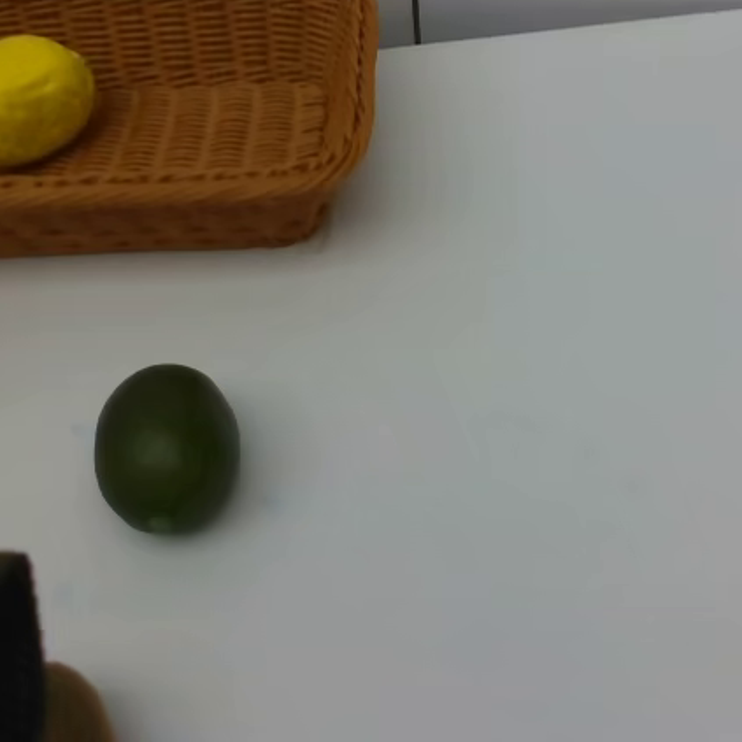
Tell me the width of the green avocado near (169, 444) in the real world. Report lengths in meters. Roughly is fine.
I'd put it at 0.06 m.
